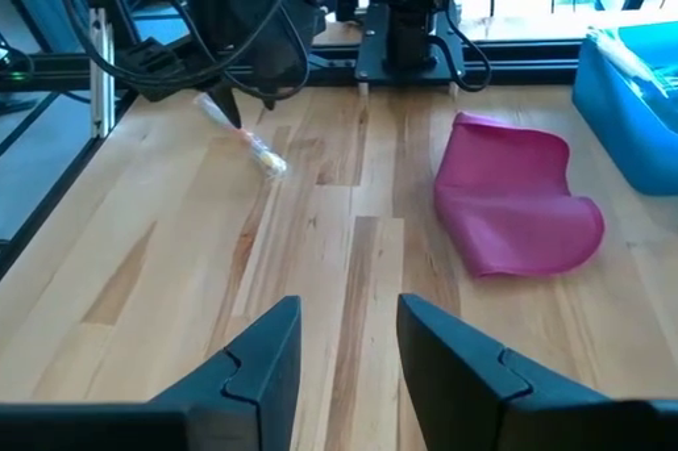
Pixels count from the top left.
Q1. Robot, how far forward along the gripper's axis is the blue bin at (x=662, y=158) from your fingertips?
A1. Around 0.247 m

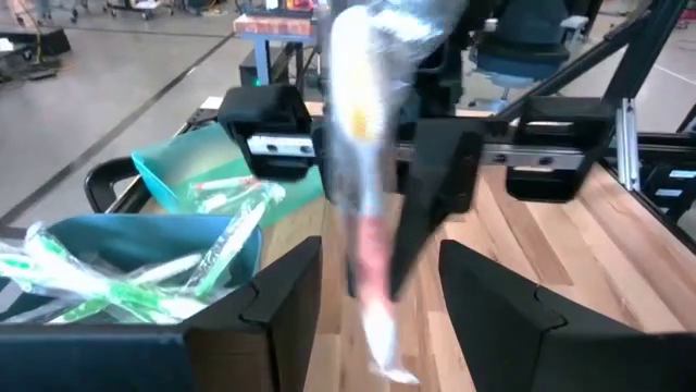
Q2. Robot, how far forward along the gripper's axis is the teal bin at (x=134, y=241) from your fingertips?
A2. Around 0.217 m

